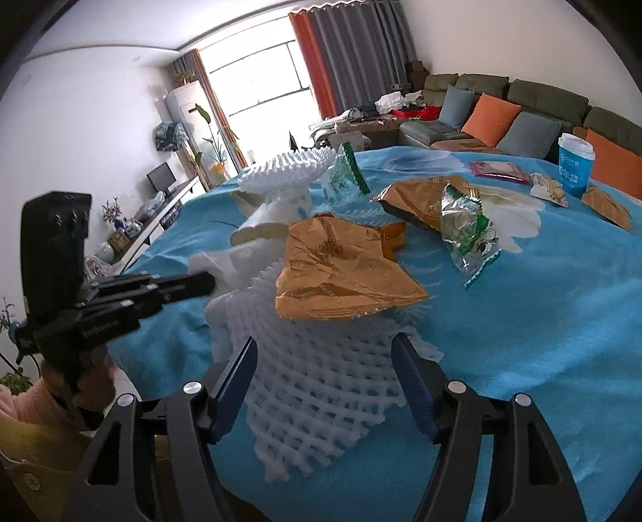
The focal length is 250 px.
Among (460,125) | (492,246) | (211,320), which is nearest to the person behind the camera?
(492,246)

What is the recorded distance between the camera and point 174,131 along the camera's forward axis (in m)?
2.375

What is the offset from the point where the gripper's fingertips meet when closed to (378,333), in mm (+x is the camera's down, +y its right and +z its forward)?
(-5, 30, 4)

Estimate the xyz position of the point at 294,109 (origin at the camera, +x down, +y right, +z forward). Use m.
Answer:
(-2.828, -0.472, 3.443)

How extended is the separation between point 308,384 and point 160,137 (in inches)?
140.20

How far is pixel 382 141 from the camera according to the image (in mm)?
2111

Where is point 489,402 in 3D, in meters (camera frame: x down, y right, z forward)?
(0.044, 0.058, 0.063)

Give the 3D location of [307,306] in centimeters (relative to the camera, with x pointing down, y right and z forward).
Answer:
(1.4, -0.7, 12.0)

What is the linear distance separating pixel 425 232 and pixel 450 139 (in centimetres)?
174.5

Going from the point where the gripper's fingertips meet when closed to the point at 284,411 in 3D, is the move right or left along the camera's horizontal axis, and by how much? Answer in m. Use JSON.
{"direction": "left", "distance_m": 0.021}

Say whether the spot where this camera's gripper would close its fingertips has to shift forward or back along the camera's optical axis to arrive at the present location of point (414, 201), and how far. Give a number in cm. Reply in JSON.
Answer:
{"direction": "forward", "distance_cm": 5.5}

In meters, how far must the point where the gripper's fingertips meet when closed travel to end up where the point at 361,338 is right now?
0.021

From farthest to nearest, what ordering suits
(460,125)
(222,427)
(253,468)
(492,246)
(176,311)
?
(460,125), (176,311), (492,246), (253,468), (222,427)

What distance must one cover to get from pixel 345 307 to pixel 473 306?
78 mm

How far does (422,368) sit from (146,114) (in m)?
3.715

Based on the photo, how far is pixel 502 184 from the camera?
0.207 metres

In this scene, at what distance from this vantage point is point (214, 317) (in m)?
0.169

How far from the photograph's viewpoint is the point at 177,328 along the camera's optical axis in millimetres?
180

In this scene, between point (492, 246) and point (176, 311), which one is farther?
point (176, 311)

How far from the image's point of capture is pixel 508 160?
0.244 metres

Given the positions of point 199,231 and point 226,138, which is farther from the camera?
point 226,138

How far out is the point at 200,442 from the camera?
4.9 cm

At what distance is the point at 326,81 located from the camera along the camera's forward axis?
9.081ft

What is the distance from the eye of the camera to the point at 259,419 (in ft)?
0.367

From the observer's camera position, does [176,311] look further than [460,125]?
No

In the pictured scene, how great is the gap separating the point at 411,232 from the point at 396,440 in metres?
0.153

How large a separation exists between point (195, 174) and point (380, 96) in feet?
9.715
